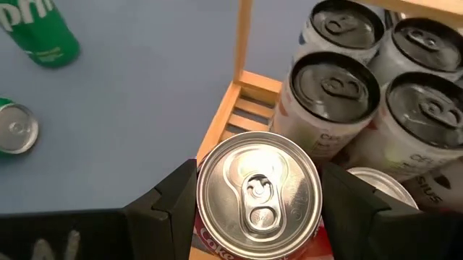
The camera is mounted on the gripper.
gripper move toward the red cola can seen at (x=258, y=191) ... 0 mm right, 1 mm down, 14 mm back.
